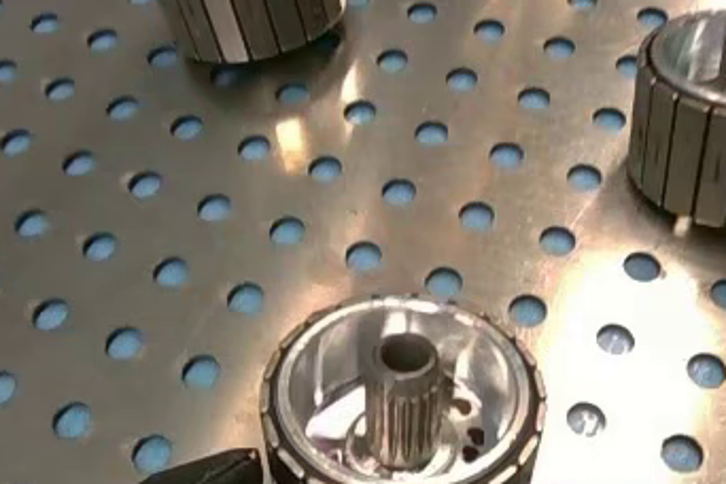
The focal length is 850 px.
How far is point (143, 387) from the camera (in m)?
0.13
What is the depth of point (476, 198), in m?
0.15
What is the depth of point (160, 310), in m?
0.14
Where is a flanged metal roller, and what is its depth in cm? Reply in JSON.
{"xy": [402, 404], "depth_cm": 10.3}
